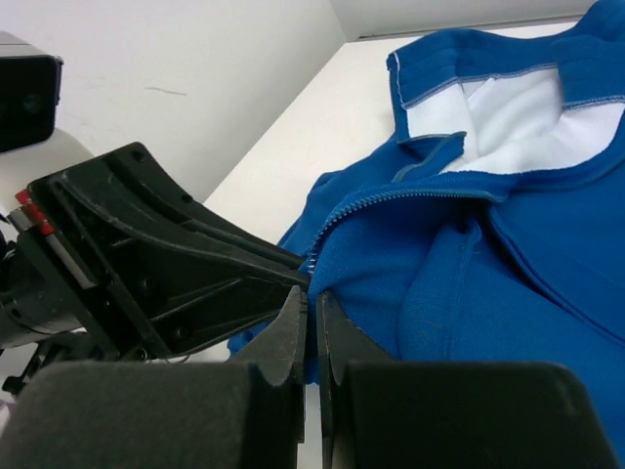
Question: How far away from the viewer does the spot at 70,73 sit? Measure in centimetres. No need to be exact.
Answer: About 61 cm

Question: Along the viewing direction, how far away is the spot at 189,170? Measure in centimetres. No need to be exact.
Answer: About 78 cm

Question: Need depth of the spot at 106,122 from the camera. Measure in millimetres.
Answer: About 665 mm

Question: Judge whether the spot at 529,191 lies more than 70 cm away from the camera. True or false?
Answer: False

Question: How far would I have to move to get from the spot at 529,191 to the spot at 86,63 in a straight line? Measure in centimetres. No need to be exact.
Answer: About 68 cm

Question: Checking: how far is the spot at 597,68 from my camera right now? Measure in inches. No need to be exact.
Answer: About 14 in

